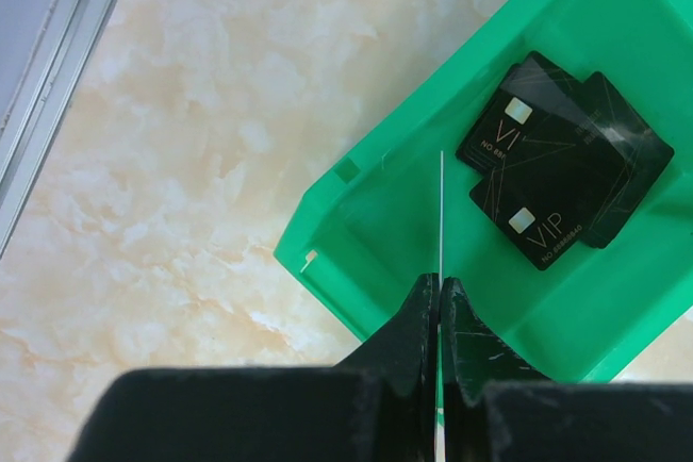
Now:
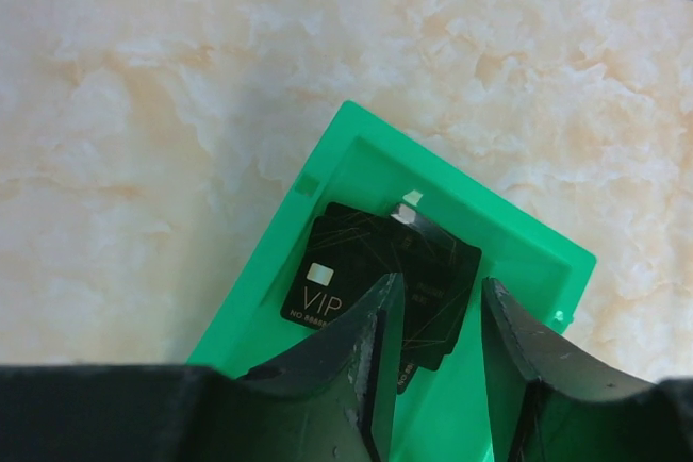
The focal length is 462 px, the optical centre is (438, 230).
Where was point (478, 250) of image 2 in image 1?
[669, 152]
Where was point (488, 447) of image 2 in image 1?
[636, 326]
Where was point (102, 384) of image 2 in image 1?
on the gripper
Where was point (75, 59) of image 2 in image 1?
out of view
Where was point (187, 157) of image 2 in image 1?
out of view
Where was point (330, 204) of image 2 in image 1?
[533, 53]
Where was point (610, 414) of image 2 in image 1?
on the gripper
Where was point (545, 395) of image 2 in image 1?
on the gripper
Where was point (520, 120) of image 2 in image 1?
out of view
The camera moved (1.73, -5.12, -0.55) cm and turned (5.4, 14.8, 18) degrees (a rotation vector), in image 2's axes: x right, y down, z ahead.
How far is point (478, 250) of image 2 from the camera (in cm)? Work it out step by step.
In image 1: (669, 152)
Lens distortion: small
With the camera's turn undone = (669, 152) rotated by (-5.4, -14.8, -18) degrees = (509, 157)
Shift in y = 157 - 250 = -93 px
Pixels from centre = 157 - 230 = -73 px
Depth = (focal length * move down - pixels from centre * move ahead) / shift = (462 * (-5.12) - (-73) * (-0.55)) / (-93) = (-2365.44 - 40.15) / (-93) = -2405.59 / (-93) = 25.9 cm
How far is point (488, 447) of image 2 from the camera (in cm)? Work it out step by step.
In image 1: (636, 326)
Lens distortion: small
With the camera's turn undone = (636, 326) rotated by (-5.4, -14.8, -18) degrees = (535, 318)
Shift in y = 318 - 447 = -129 px
Pixels from centre = 318 - 230 = 88 px
Depth = (focal length * move down - pixels from centre * move ahead) / shift = (462 * (-5.12) - 88 * (-0.55)) / (-129) = (-2365.44 - (-48.4)) / (-129) = -2317.04 / (-129) = 18.0 cm
